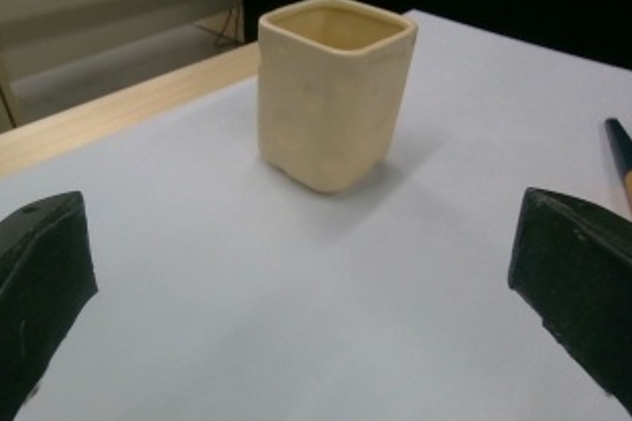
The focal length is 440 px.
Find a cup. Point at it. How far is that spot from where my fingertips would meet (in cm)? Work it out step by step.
Where the fingertips would meet: pixel (294, 206), depth ≈ 11.4 cm
Cup: pixel (336, 123), depth ≈ 26.9 cm
Forward = object depth - fingertip depth = 26.9 - 11.4 = 15.5 cm
Right of the fingertips ≈ 3.9 cm
Down from the fingertips ≈ -4.1 cm
Straight-line distance = √(forward² + right² + down²) = √(15.5² + 3.9² + (-4.1)²) = 16.5 cm
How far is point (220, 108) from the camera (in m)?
0.403
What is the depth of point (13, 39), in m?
1.290
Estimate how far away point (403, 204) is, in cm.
30.8
